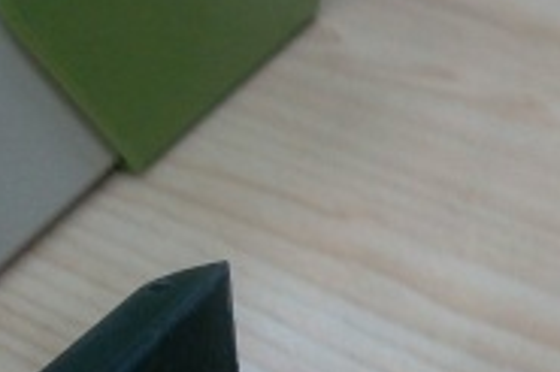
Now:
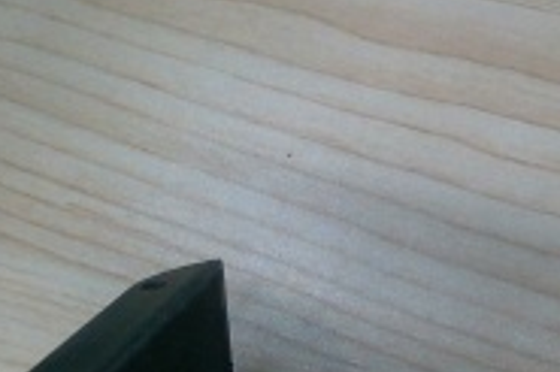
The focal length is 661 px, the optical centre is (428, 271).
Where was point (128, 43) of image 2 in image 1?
[260, 282]
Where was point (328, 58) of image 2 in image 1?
[415, 317]
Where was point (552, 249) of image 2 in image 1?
out of view
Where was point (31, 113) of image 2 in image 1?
hidden
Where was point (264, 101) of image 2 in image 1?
[366, 345]
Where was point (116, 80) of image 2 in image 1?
[250, 311]
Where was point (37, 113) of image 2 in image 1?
hidden
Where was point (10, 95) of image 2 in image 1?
hidden
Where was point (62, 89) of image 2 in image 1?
hidden
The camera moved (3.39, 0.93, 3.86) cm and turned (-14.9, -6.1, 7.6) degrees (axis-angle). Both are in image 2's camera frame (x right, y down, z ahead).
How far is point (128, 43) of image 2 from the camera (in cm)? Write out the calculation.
Same point in image 1: (260, 282)
Lens distortion: small
With the camera's turn undone = (260, 282) rotated by (14.9, 6.1, -7.6) degrees = (322, 127)
Disparity in x = 322 − 128 = 194 px
Pixels from centre = 322 − 428 = -106 px
Depth = (focal length × move right − pixels from centre × move ahead) / disparity = (661 × 3.39 − (-106) × 3.86) / 194 = (2240.79 − (-409.16)) / 194 = 2649.95 / 194 = 13.7 cm
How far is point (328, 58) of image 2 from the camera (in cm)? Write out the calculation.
Same point in image 1: (415, 317)
Lens distortion: small
With the camera's turn undone = (415, 317) rotated by (14.9, 6.1, -7.6) degrees = (481, 140)
Disparity in x = 481 − 328 = 153 px
Pixels from centre = 481 − 428 = 53 px
Depth = (focal length × move right − pixels from centre × move ahead) / disparity = (661 × 3.39 − 53 × 3.86) / 153 = (2240.79 − 204.58) / 153 = 2036.21 / 153 = 13.3 cm
